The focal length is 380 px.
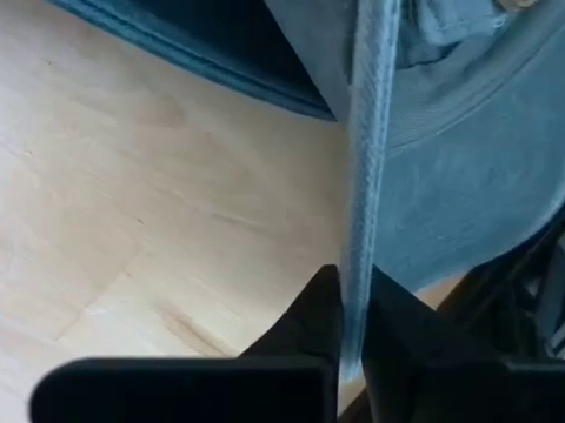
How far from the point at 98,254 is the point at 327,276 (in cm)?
9.9

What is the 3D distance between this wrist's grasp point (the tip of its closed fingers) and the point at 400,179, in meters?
0.067

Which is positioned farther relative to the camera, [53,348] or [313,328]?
[53,348]

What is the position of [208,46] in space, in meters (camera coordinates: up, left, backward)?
(0.055, 0.024, -0.129)

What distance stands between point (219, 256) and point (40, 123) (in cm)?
8.0

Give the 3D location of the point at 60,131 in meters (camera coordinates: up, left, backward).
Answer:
(0.028, 0.076, -0.135)

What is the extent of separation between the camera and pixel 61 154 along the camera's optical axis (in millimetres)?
137

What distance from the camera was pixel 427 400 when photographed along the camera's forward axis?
0.052 metres

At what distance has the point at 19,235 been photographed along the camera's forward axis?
14.0cm

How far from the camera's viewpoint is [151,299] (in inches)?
6.28

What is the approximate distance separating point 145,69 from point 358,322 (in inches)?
4.43

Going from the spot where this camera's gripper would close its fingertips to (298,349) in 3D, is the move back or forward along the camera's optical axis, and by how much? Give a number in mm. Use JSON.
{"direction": "back", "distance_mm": 49}

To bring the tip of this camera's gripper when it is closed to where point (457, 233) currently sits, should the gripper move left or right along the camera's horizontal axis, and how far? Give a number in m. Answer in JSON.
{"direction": "right", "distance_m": 0.062}

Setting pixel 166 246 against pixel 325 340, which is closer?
pixel 325 340

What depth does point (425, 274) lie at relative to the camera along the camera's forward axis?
0.573ft

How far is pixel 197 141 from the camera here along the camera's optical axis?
14.8 cm

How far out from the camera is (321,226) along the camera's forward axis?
17.2 cm

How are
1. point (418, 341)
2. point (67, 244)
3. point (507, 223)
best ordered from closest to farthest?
1. point (418, 341)
2. point (67, 244)
3. point (507, 223)

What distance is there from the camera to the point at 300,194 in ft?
0.541

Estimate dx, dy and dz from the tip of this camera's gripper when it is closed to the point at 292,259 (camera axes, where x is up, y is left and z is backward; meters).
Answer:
(-0.002, 0.013, -0.065)

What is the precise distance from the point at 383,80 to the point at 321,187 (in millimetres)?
95

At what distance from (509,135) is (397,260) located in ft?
0.238

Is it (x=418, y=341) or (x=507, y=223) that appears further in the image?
(x=507, y=223)

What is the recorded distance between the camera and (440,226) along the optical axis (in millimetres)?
166

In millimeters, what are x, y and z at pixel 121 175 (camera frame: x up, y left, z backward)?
(13, 59, -144)

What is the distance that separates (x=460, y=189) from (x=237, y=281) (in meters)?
0.106

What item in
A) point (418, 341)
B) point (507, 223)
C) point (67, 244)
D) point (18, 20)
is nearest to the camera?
point (418, 341)
